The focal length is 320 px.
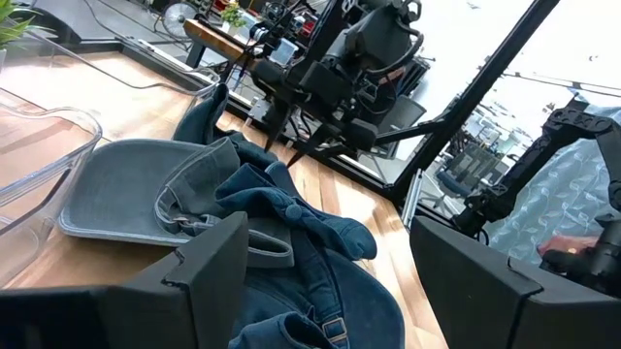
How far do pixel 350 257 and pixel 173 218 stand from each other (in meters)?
0.183

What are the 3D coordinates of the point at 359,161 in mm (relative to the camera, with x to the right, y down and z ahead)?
(127, -44, 858)

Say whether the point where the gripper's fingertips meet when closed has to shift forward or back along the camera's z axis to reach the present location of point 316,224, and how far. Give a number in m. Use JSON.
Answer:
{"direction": "forward", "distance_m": 0.192}

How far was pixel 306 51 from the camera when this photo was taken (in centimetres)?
67.8

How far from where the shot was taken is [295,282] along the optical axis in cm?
30.8

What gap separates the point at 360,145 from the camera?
0.422 meters

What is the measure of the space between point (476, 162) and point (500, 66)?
289.7cm

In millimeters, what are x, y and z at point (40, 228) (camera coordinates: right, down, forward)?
(-222, 41, 253)

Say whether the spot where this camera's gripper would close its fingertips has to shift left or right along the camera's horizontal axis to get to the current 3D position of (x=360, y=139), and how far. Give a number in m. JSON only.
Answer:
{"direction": "right", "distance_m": 0.053}

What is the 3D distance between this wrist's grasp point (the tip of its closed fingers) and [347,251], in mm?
207

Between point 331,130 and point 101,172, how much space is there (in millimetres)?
265

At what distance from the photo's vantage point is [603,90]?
114.56 inches

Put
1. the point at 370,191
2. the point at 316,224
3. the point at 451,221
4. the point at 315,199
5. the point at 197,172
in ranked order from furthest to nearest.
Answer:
the point at 451,221 → the point at 370,191 → the point at 315,199 → the point at 197,172 → the point at 316,224

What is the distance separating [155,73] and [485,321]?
780mm

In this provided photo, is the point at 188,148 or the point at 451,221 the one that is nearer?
the point at 188,148

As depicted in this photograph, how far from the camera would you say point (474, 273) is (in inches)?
2.92

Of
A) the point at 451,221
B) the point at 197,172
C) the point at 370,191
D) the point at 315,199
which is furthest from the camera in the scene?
the point at 451,221

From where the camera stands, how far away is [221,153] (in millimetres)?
382

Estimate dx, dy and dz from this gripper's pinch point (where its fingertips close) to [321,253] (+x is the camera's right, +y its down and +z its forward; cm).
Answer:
(-0.1, 5.5, 19.9)

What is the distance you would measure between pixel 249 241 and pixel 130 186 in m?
0.146

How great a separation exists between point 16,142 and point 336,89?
13.43 inches

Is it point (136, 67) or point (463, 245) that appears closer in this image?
point (463, 245)

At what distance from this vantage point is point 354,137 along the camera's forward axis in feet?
1.374

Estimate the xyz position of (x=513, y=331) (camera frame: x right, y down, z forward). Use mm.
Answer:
(41, 31, 63)

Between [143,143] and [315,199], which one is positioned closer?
[143,143]

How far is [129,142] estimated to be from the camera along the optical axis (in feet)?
1.120

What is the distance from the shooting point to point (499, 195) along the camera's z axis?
84.2 cm
